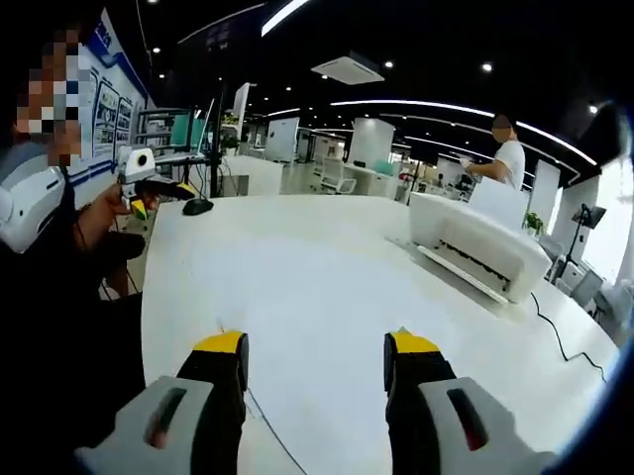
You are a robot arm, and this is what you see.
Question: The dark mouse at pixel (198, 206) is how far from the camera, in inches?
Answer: 20.2

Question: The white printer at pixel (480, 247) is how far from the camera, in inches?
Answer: 15.5

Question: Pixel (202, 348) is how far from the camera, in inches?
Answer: 3.0

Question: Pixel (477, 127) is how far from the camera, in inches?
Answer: 124.4

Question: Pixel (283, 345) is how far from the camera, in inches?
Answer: 8.1

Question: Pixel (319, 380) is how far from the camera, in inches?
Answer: 6.8

